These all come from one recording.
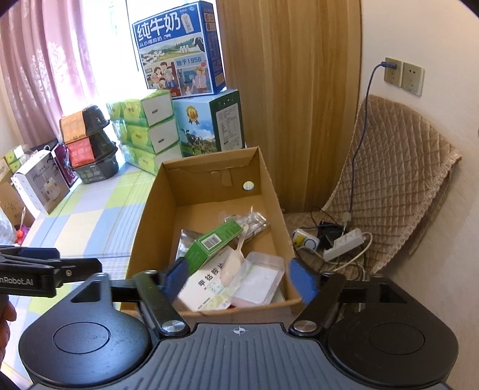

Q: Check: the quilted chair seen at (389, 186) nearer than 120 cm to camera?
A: Yes.
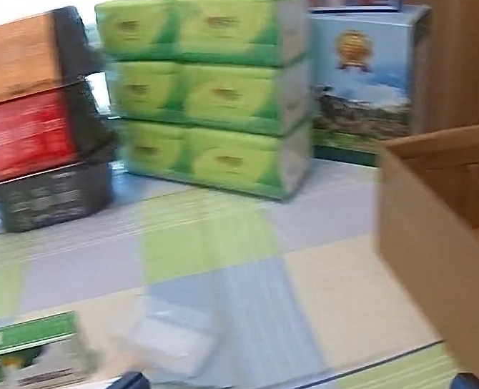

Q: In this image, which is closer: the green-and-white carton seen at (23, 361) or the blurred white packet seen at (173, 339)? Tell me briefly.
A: Going with the green-and-white carton.
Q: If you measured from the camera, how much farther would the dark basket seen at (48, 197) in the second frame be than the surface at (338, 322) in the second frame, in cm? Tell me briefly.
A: Around 16.2 cm deeper.
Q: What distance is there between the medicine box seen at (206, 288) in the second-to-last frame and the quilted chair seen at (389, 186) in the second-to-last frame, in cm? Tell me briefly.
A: Straight line: 58.3 cm.
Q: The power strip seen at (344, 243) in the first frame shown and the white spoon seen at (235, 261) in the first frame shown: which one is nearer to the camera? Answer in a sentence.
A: The white spoon is nearer the lens.
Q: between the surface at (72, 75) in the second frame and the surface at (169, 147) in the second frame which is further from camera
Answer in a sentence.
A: I'd go with the surface at (169, 147) in the second frame.
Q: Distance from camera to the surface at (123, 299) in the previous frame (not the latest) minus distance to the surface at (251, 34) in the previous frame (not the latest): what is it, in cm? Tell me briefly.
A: -45.9 cm, approximately.
